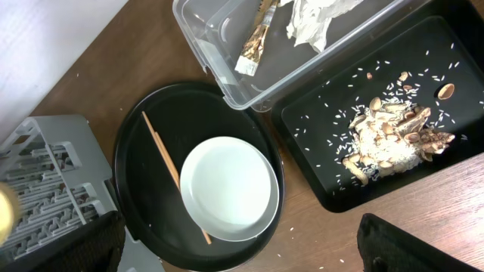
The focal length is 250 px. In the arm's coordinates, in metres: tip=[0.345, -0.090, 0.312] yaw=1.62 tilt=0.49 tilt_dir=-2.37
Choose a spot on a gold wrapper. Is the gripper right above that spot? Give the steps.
Gold wrapper: pixel (251, 55)
Going straight down, the gripper lands at: (307, 144)
Gap right in the picture ≈ -0.084 m
Gap up in the picture ≈ 0.139 m
Picture right, in the arm's axes = (cos(yaw), sin(yaw)) = (cos(1.62), sin(1.62)) = (-0.049, 0.999)
Picture up, in the arm's axes = (-sin(yaw), cos(yaw)) = (-0.999, -0.049)
Move = gap right × picture right + gap up × picture up = -0.084 × (-0.049, 0.999) + 0.139 × (-0.999, -0.049) = (-0.135, -0.091) m
Goal = tip + move = (0.345, -0.090) + (-0.135, -0.091) = (0.210, -0.181) m
Distance to move = √((-0.135)² + (-0.091)²) = 0.163 m
Lined up (within 0.02 m)? 0.163 ≥ 0.02, so no
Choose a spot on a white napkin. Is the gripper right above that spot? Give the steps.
White napkin: pixel (314, 12)
Going straight down, the gripper lands at: (307, 144)
Gap right in the picture ≈ 0.010 m
Gap up in the picture ≈ 0.195 m
Picture right, in the arm's axes = (cos(yaw), sin(yaw)) = (cos(1.62), sin(1.62)) = (-0.049, 0.999)
Picture up, in the arm's axes = (-sin(yaw), cos(yaw)) = (-0.999, -0.049)
Move = gap right × picture right + gap up × picture up = 0.010 × (-0.049, 0.999) + 0.195 × (-0.999, -0.049) = (-0.195, 0.000) m
Goal = tip + move = (0.345, -0.090) + (-0.195, 0.000) = (0.150, -0.090) m
Distance to move = √((-0.195)² + 0.000²) = 0.195 m
Lined up (within 0.02 m)? 0.195 ≥ 0.02, so no
